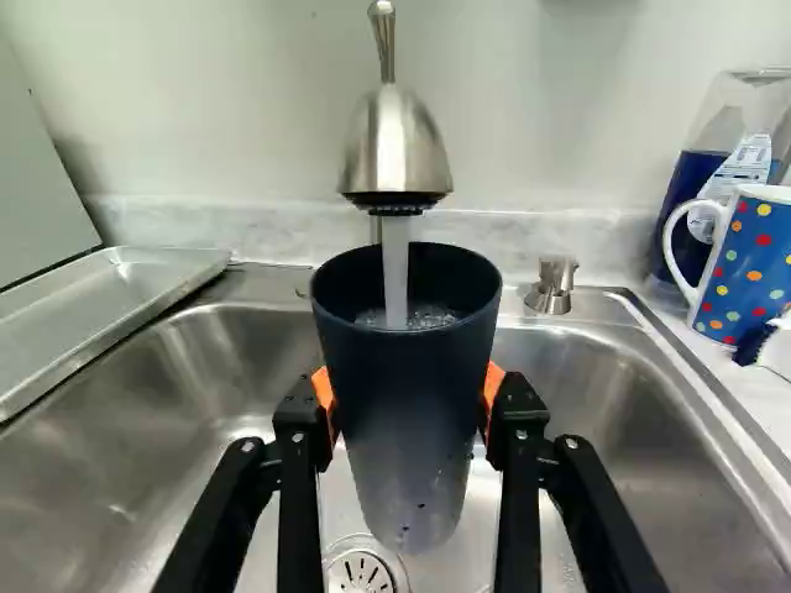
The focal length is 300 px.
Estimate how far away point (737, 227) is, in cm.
25.7
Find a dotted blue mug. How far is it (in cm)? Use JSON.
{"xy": [743, 290], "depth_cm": 26.3}
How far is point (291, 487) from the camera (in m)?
0.104
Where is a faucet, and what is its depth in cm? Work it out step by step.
Pixel: (548, 295)
Endpoints: (545, 313), (555, 256)
Size in pixels = √((555 - 545)² + (313 - 256)²) = 58 px
Actual size ≈ 6.8 cm
Distance = focal length · actual size / size in pixels = 300 · 6.8 / 58 = 35.2 cm
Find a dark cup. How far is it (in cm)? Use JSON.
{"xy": [408, 386], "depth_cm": 9.6}
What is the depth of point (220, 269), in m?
0.425
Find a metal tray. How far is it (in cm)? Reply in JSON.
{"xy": [78, 309], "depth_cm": 36.7}
